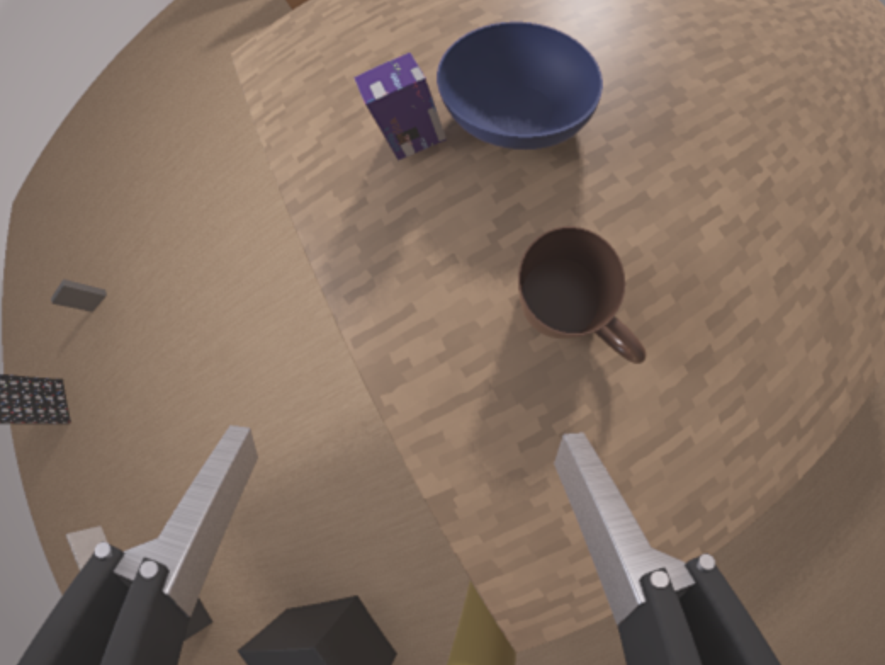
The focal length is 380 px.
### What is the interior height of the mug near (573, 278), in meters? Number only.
0.062

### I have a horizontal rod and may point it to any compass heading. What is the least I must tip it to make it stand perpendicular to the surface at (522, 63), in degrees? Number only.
48

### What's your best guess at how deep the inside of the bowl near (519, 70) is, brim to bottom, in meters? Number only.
0.056

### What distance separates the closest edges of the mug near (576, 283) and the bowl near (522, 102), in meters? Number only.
0.080

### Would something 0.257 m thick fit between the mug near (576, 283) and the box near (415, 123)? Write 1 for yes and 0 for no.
0

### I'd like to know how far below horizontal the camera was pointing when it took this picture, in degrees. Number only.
78

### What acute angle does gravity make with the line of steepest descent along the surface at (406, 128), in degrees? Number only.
0

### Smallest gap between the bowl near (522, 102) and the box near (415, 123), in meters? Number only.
0.008

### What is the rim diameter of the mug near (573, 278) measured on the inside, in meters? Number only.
0.071

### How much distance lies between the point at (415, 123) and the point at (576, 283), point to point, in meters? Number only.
0.193

